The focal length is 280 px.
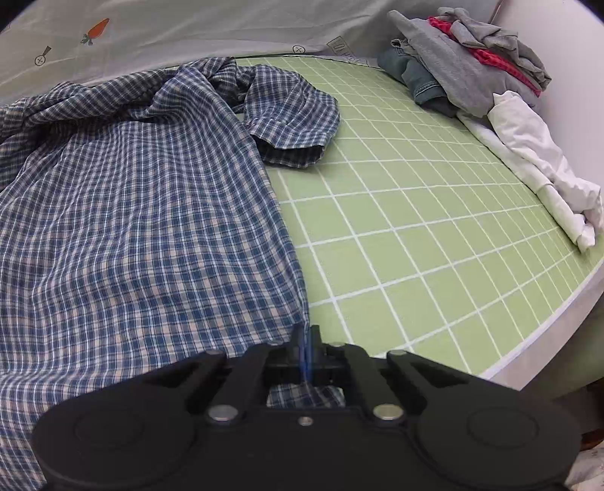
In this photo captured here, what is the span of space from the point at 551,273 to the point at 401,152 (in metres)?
0.246

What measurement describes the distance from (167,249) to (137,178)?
9.4cm

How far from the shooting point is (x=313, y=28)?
1.542 feet

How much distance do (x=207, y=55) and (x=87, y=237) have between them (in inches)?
19.49

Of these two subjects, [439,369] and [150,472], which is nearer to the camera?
[150,472]

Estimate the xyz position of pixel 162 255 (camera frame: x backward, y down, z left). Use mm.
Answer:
(-177, -4, 101)

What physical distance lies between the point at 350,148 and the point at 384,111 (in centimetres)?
15.3

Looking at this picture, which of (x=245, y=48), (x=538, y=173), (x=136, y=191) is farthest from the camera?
(x=245, y=48)

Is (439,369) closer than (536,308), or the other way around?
(439,369)

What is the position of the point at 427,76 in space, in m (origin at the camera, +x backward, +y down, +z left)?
(-0.394, -0.333, -0.214)

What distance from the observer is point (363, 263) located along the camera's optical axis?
0.210m

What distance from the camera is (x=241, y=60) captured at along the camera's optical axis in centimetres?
46.0

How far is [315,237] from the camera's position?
0.215m

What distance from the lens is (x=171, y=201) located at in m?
0.210

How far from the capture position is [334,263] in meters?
0.205

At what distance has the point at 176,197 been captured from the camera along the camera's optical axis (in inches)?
8.38

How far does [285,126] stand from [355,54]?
18.64 inches

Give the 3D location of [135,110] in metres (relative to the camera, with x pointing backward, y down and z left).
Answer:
(-0.267, -0.190, 0.217)

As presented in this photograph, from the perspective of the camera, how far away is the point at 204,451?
4.2cm

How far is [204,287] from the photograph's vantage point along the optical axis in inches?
6.49

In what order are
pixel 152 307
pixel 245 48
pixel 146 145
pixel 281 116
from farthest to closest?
pixel 245 48 → pixel 281 116 → pixel 146 145 → pixel 152 307

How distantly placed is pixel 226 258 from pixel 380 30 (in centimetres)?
64.7

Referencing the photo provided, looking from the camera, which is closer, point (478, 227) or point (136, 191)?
point (136, 191)
